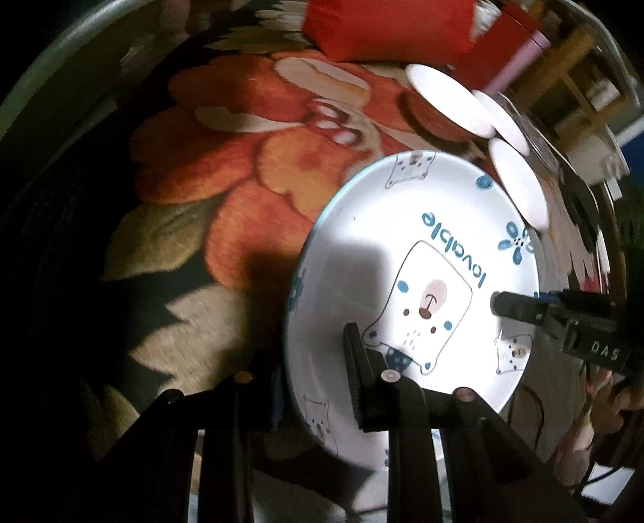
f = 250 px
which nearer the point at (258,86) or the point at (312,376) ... The point at (312,376)
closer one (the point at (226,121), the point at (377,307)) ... The point at (377,307)
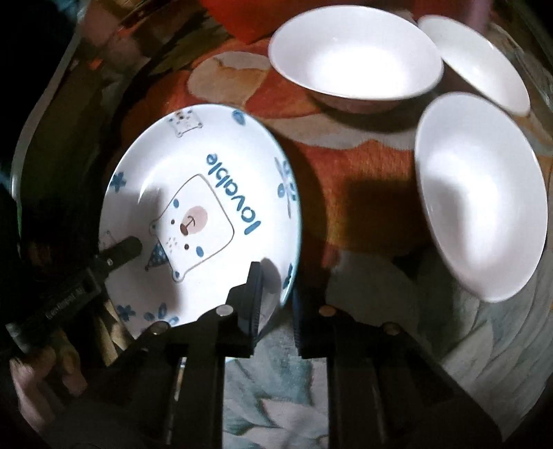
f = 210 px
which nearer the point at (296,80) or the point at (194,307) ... The point at (296,80)
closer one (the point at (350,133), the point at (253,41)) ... The point at (350,133)
